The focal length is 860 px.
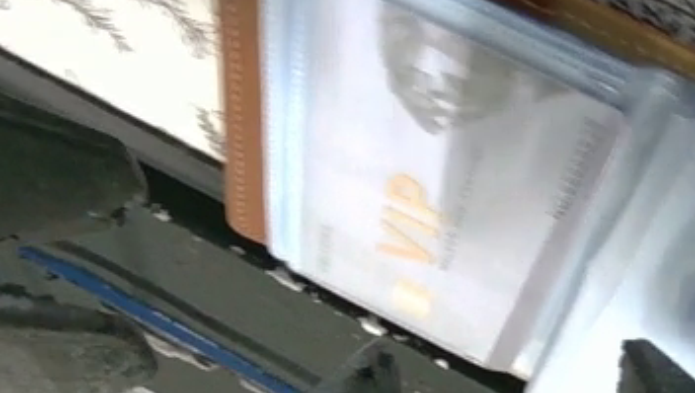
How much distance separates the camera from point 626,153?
12.7 centimetres

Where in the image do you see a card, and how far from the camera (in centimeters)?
(437, 164), 15.3 centimeters

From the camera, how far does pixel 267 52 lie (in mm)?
156

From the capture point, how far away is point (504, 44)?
0.127 meters

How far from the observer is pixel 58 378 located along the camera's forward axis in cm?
11.7

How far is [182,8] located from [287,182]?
0.039m

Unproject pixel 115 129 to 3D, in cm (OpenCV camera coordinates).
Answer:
(-5.5, -1.6, 22.5)

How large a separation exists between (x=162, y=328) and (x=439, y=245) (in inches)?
5.69

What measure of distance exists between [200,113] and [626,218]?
103 millimetres

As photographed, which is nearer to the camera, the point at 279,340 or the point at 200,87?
the point at 200,87

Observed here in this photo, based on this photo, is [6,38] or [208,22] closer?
[208,22]

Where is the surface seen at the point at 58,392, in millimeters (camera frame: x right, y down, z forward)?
(-37, 26, 119)

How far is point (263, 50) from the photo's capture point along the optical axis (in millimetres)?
158

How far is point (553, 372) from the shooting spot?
0.582 feet

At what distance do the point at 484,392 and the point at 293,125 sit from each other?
0.304 ft

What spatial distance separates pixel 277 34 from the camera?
0.152m

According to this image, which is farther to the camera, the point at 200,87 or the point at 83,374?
the point at 200,87

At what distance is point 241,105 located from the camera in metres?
0.174
